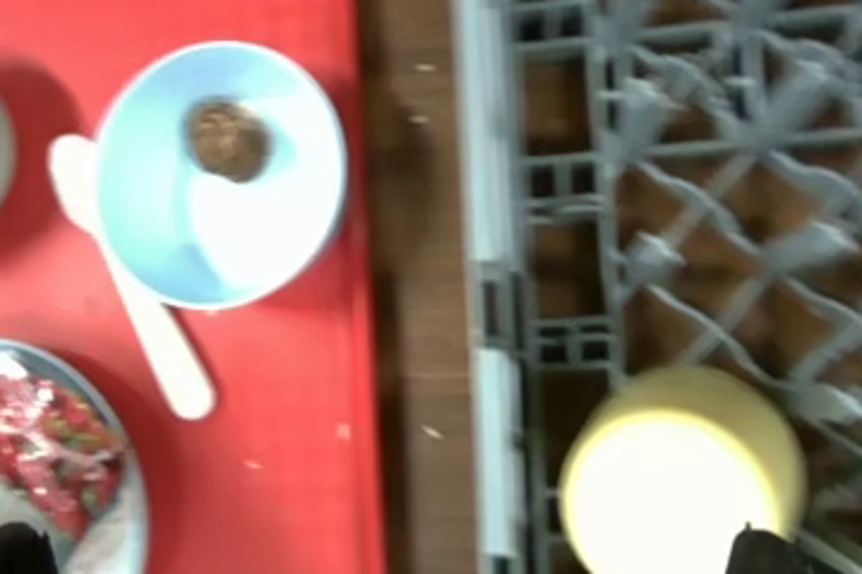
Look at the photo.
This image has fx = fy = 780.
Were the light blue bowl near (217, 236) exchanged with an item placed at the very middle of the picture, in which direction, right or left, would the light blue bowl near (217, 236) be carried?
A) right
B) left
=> A)
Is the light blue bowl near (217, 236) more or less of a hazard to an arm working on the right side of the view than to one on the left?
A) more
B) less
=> B)
